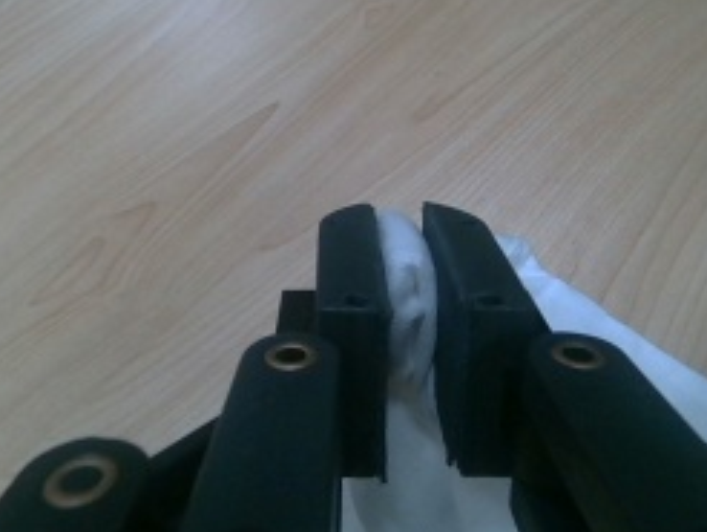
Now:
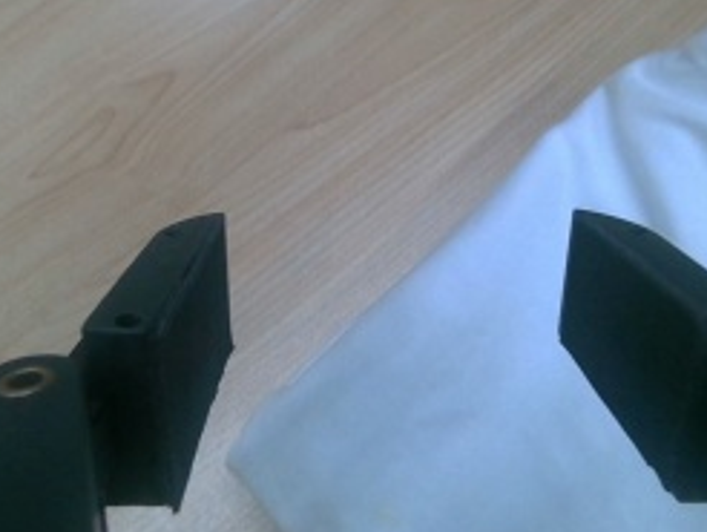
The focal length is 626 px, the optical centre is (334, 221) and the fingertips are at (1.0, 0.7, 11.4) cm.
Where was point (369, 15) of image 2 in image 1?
[323, 143]
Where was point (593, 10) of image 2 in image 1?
[514, 130]
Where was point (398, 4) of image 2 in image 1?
[348, 131]
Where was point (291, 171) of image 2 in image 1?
[259, 288]
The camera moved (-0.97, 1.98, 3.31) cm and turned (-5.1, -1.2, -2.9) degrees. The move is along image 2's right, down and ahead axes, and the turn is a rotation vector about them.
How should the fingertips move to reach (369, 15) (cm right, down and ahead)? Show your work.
Same point in image 1: (323, 143)
Lens distortion: small
With the camera's turn undone = (323, 143) rotated by (5.1, 1.2, 2.9) degrees = (341, 86)
Disparity in y = 86 - 15 = 71 px
Pixels from centre = 86 - 221 = -135 px
Depth = (focal length × move down - pixels from centre × move ahead) / disparity = (626 × 1.98 - (-135) × 3.31) / 71 = (1239.48 - (-446.85)) / 71 = 1686.33 / 71 = 23.8 cm
Right of the camera = (x - centre x) × depth / focal length = (369 - 334) × 23.8 / 626 = 1.3 cm
Down from the camera = (y - centre y) × depth / focal length = (15 - 221) × 23.8 / 626 = -7.8 cm
From the fingertips = (right, down, depth) - fingertips = (1.3, -7.8, 23.8) - (1.0, 0.7, 11.4) = (0.3, -8.5, 12.4) cm
Between the fingers? no
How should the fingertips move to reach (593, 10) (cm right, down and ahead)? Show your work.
Same point in image 1: (514, 130)
Lens distortion: small
With the camera's turn undone = (514, 130) rotated by (5.1, 1.2, 2.9) degrees = (537, 81)
Disparity in y = 81 - 10 = 71 px
Pixels from centre = 81 - 221 = -140 px
Depth = (focal length × move down - pixels from centre × move ahead) / disparity = (626 × 1.98 - (-140) × 3.31) / 71 = (1239.48 - (-463.4)) / 71 = 1702.88 / 71 = 24.0 cm
Right of the camera = (x - centre x) × depth / focal length = (593 - 334) × 24.0 / 626 = 9.9 cm
Down from the camera = (y - centre y) × depth / focal length = (10 - 221) × 24.0 / 626 = -8.1 cm
From the fingertips = (right, down, depth) - fingertips = (9.9, -8.1, 24.0) - (1.0, 0.7, 11.4) = (8.9, -8.8, 12.6) cm
Between the fingers? no
